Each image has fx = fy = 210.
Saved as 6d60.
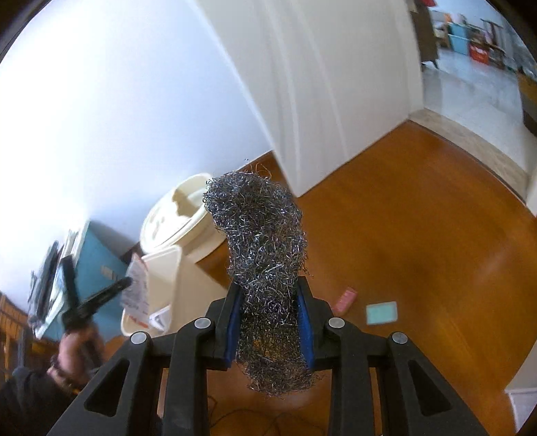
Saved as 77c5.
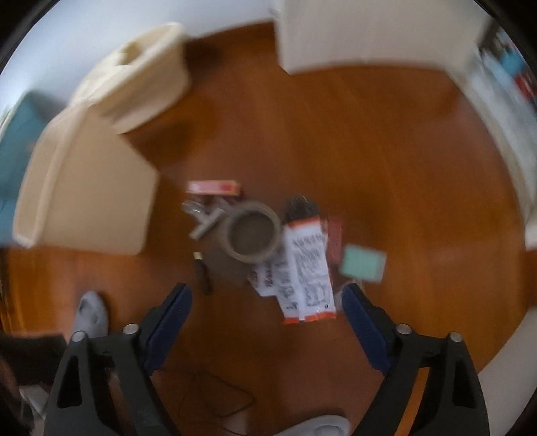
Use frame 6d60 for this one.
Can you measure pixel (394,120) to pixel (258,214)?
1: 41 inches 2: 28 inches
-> 1: 41 inches
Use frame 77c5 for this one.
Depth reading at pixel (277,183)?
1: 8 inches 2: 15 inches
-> 2: 15 inches
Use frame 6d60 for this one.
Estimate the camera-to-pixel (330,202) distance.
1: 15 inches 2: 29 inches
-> 2: 29 inches
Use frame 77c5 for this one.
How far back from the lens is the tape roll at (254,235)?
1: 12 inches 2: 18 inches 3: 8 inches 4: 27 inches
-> 1: 12 inches
